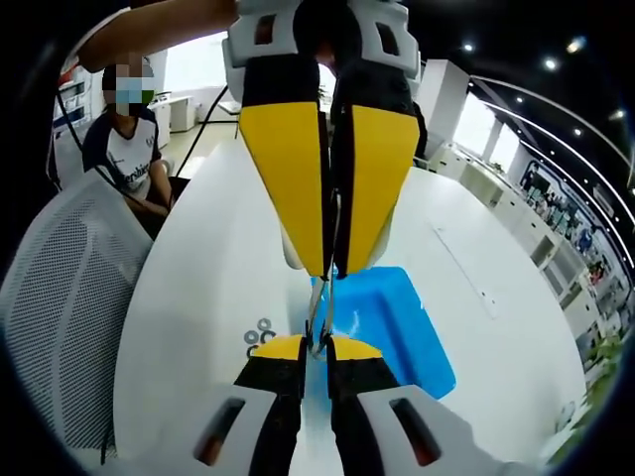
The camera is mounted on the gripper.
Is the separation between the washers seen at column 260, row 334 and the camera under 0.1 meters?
No.
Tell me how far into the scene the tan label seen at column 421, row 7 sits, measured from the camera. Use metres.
Not in view.
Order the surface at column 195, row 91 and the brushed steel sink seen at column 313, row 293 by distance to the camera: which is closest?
Can't see any brushed steel sink.
